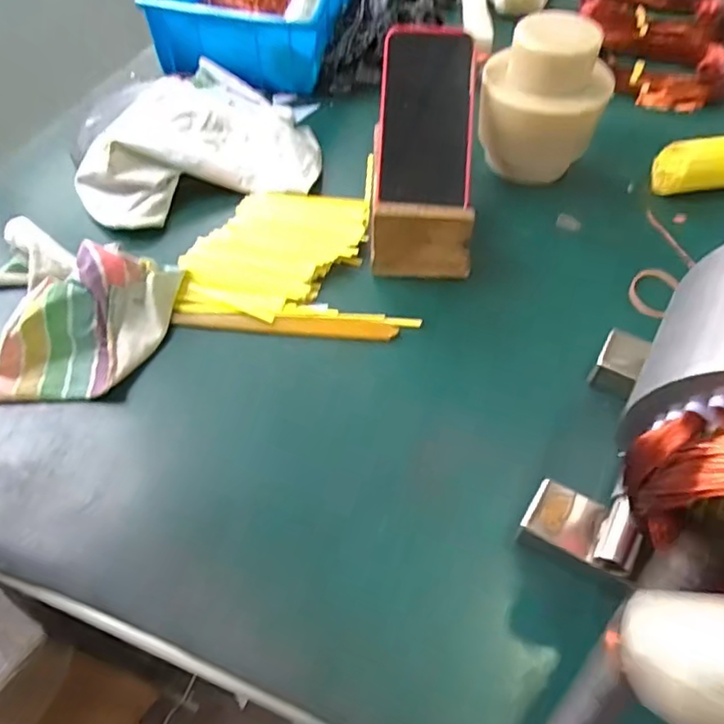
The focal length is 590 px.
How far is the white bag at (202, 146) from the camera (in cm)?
59.5
